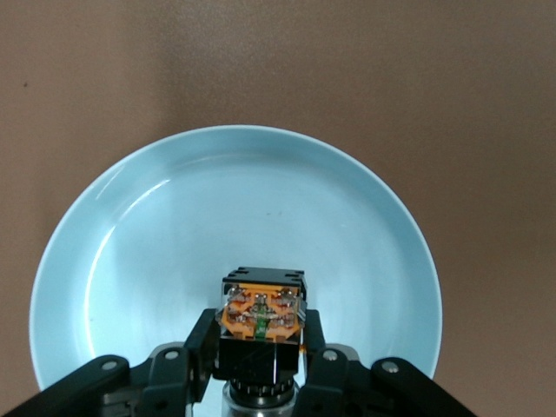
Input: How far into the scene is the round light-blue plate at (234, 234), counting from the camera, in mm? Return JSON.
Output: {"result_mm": 161}
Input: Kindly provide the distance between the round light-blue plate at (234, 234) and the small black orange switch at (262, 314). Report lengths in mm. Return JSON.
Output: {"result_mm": 42}
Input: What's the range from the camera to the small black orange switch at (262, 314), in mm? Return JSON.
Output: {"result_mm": 135}
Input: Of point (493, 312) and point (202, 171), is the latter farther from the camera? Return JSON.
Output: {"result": false}
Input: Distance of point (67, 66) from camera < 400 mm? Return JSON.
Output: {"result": true}
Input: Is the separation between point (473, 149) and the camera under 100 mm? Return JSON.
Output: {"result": false}
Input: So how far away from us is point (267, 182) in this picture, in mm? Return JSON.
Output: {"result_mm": 158}
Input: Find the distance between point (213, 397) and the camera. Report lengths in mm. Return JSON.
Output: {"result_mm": 168}
